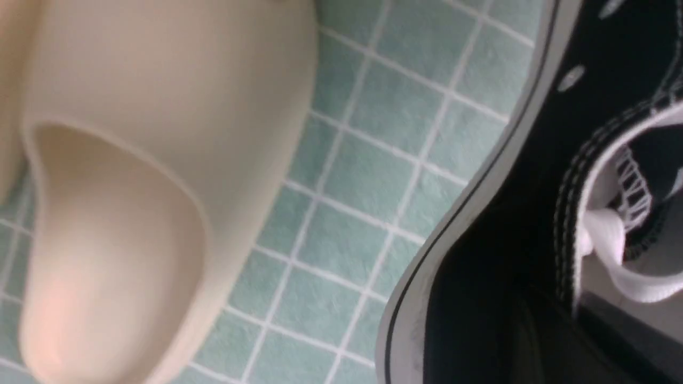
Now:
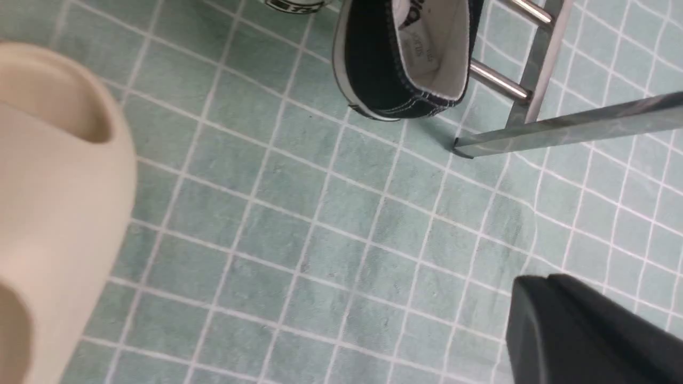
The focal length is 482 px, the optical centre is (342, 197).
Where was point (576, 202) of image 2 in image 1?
out of view
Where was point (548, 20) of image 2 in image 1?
out of view
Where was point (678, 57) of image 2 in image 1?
out of view
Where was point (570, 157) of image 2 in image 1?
out of view
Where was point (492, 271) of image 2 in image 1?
out of view
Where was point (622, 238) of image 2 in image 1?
out of view
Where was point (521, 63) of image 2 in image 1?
out of view
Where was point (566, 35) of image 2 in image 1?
out of view
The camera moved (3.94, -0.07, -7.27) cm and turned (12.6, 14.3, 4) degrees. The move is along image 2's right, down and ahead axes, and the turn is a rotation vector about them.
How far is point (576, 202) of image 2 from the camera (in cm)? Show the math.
In image 1: out of view, so can't triangulate
Depth ≈ 43.2 cm
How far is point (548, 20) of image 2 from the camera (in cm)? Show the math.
In image 1: out of view, so can't triangulate
Depth ≈ 34.3 cm
